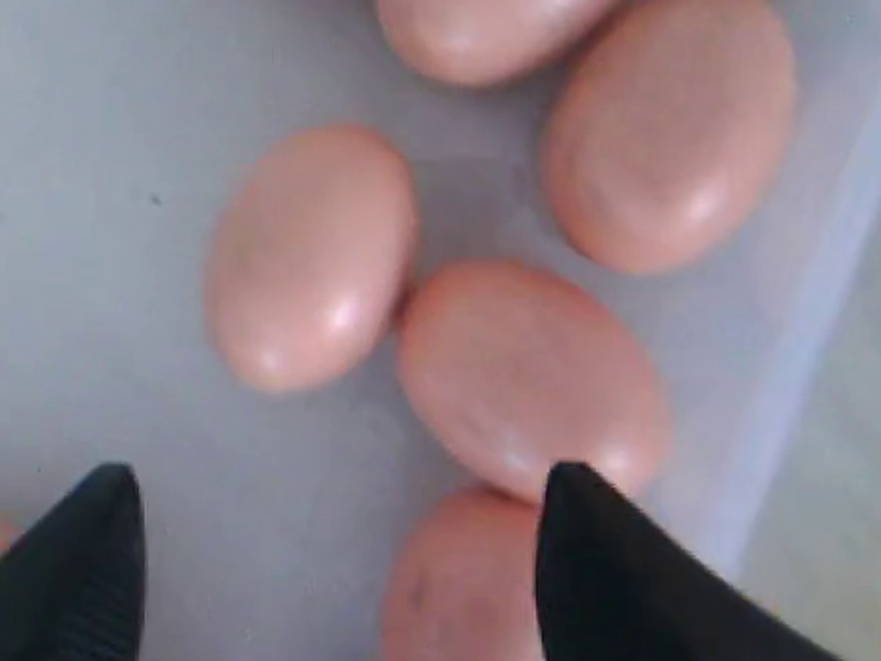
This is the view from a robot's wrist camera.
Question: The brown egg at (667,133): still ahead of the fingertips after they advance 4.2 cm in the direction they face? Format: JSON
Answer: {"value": true}

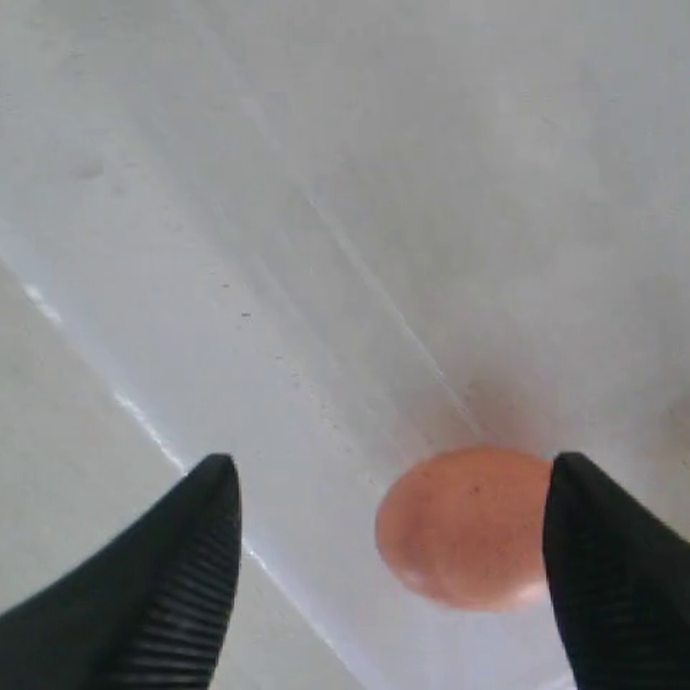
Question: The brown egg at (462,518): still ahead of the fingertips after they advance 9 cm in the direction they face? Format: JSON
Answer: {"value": false}

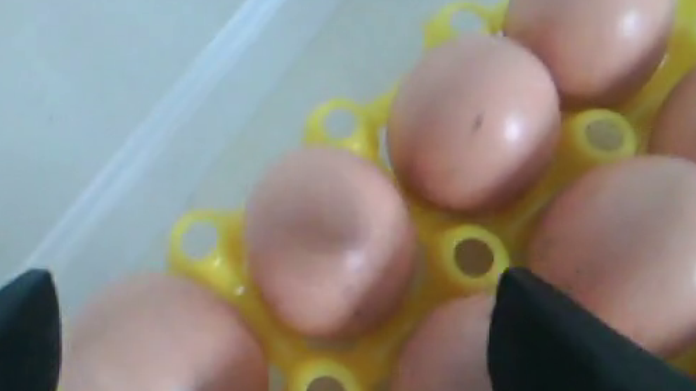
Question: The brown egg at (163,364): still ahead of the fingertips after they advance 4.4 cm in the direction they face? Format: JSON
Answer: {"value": false}

